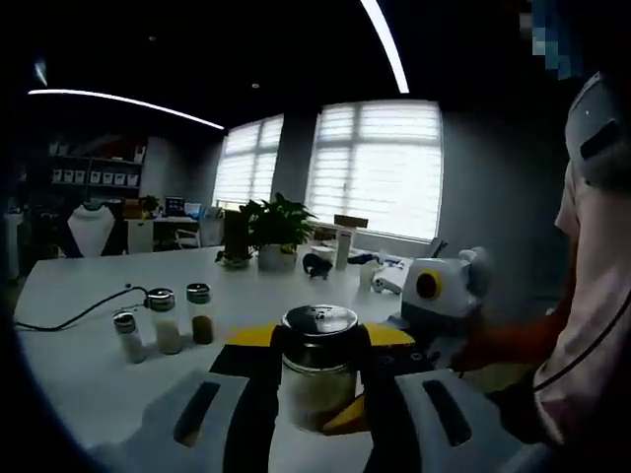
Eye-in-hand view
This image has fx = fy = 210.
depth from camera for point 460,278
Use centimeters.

14.0 centimeters

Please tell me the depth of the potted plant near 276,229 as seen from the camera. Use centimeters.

96.3 centimeters

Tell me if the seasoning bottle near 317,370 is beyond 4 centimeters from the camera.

Yes

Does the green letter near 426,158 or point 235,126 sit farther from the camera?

I can't tell, because I don't see any green letter.

